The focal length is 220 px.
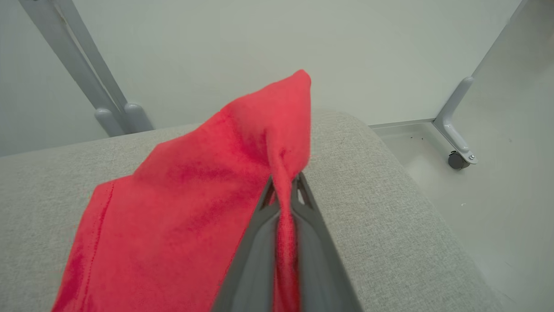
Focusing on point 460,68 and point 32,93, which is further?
point 460,68

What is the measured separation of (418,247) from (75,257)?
296 mm

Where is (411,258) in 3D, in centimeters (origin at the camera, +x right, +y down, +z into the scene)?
(12.6, 9.5, 20.5)

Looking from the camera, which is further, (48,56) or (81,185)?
(48,56)

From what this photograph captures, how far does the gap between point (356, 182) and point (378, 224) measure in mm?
53

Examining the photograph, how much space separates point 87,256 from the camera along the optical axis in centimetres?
16.6

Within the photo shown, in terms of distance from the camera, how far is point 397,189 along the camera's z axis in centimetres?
25.7

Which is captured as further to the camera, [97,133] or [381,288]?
[97,133]

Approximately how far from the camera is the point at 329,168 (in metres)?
0.268

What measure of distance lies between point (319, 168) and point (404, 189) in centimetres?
10.2

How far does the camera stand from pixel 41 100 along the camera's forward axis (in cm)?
46.9

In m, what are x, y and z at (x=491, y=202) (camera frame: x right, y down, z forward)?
(0.570, 0.123, 0.571)

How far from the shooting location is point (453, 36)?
63.7 centimetres

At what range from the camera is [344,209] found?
23.3cm

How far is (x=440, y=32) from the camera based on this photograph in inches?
24.37

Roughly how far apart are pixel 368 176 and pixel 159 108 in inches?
20.88

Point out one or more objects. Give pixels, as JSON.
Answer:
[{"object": "garment", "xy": [192, 213]}, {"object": "grey wheeled frame leg", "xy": [453, 133]}]

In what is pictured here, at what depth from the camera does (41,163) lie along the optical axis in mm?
258
